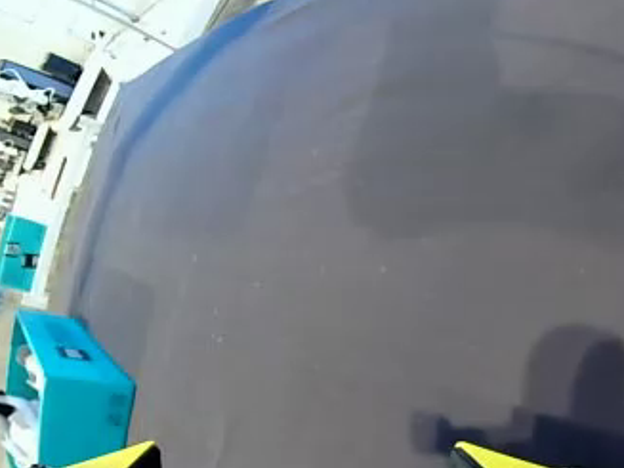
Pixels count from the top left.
(1) If I'm looking through this camera, how far away is the surface at column 170, row 42, in centimeters?
Solution: 277.7 cm.
(2) Could you estimate how far the surface at column 252, row 121 is from the camera, in centimeters?
Solution: 50.2 cm.
(3) how far away is the surface at column 575, row 111 from the camera in this shot
[centimeters]
Solution: 24.9 cm.
(4) How far away from the viewer does the surface at column 432, row 264 sit, in centimeters?
Solution: 28.9 cm.
(5) Check which of the surface at column 226, row 170 and the surface at column 520, row 56 is farther from the camera.
Solution: The surface at column 226, row 170.
(6) Guess how far the surface at column 193, row 71 is from the lens. [centimeters]
Solution: 70.2 cm.
(7) How far apart, point to point, are the surface at column 575, row 111 and the surface at column 520, row 56, in centimeters?
Solution: 7.6 cm.
